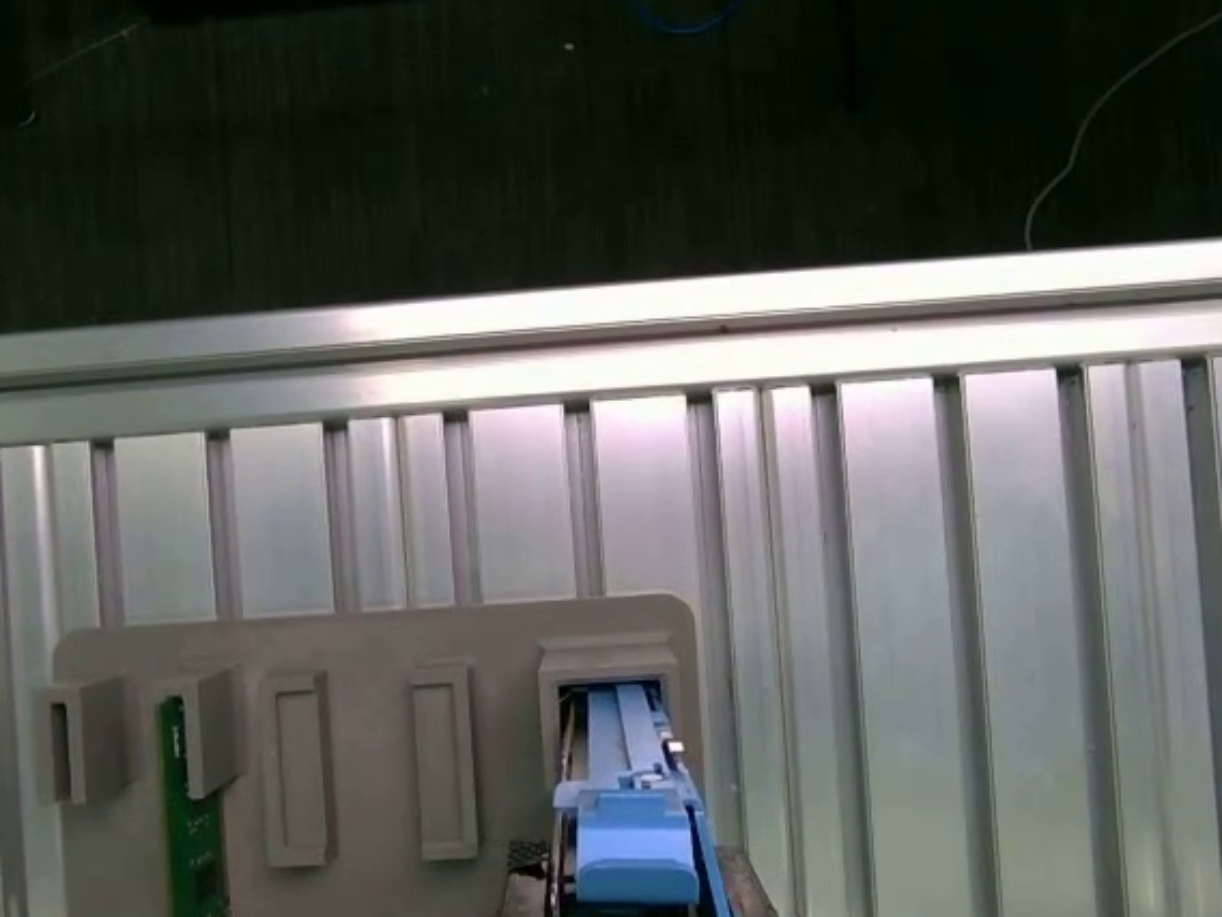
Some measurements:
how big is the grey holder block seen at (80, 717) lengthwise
1.4 in
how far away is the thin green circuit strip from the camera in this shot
10.0 in
